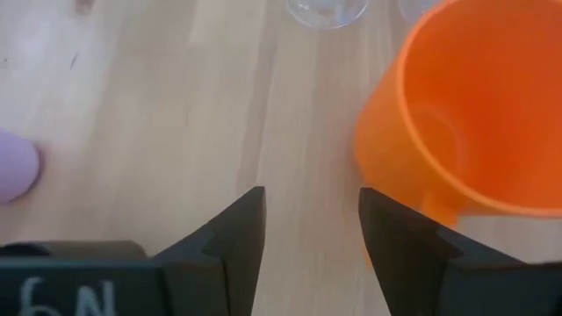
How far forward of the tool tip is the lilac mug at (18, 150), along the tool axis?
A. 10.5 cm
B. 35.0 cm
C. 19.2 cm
C
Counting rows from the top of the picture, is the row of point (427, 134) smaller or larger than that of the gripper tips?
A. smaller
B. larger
A
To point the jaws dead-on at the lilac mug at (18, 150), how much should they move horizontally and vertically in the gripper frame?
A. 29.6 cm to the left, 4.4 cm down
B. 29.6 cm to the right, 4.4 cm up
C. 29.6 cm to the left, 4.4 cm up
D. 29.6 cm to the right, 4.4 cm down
A
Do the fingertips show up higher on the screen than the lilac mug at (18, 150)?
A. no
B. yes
A
